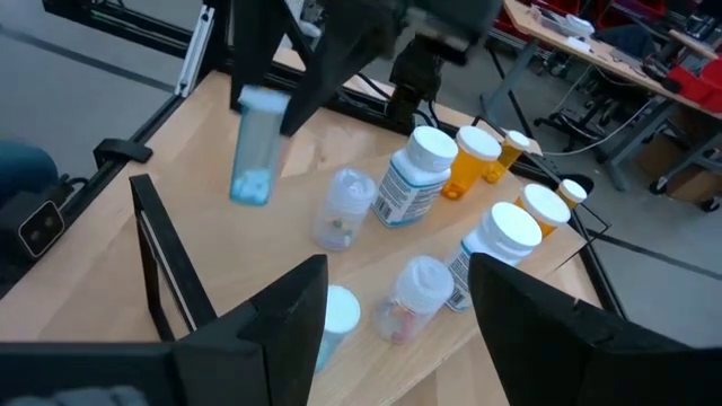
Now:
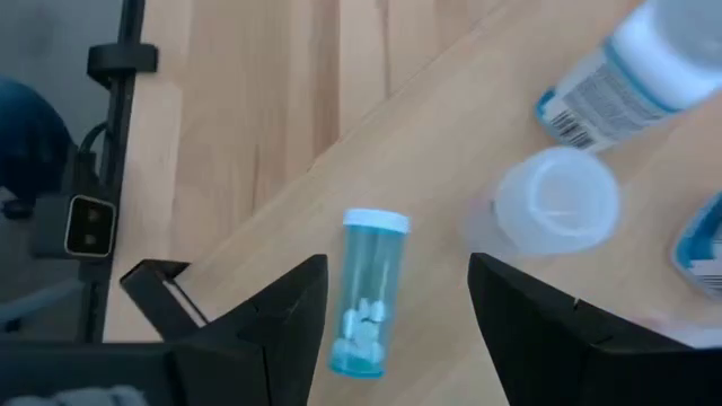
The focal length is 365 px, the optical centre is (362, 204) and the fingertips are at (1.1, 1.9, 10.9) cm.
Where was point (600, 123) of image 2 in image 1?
[391, 198]
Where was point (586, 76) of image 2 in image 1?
[385, 174]
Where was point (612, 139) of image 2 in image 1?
[398, 208]
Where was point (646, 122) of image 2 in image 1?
[407, 194]
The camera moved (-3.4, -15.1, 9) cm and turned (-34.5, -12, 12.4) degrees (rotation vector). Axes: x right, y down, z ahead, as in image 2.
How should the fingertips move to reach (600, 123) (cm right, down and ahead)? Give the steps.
Same point in image 1: (391, 198)
Lens distortion: small
Corrected for the turn = (391, 198) rotated by (34.5, 12, -12.4) degrees = (458, -80)
Parallax in y = -80 - 123 = -203 px
Pixels from centre = -80 - 204 = -284 px
Depth = (focal length * move down - pixels from centre * move ahead) / parallax = (365 * (-15.1) - (-284) * 9) / (-203) = (-5511.5 - (-2556)) / (-203) = -2955.5 / (-203) = 14.6 cm
Right of the camera ~ 9.7 cm
Down from the camera ~ -3.3 cm
From the fingertips = (right, down, depth) - fingertips = (9.7, -3.3, 14.6) - (1.1, 1.9, 10.9) = (8.6, -5.2, 3.7) cm
Between the fingers? no
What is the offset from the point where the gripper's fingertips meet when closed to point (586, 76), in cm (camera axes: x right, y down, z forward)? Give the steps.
Same point in image 1: (385, 174)
Lens distortion: small
Corrected for the turn = (385, 174) rotated by (34.5, 12, -12.4) degrees = (445, -117)
Parallax in y = -117 - 76 = -193 px
Pixels from centre = -117 - 204 = -321 px
Depth = (focal length * move down - pixels from centre * move ahead) / parallax = (365 * (-15.1) - (-321) * 9) / (-193) = (-5511.5 - (-2889)) / (-193) = -2622.5 / (-193) = 13.6 cm
Right of the camera ~ 8.5 cm
Down from the camera ~ -4.9 cm
From the fingertips = (right, down, depth) - fingertips = (8.5, -4.9, 13.6) - (1.1, 1.9, 10.9) = (7.4, -6.8, 2.7) cm
Between the fingers? no
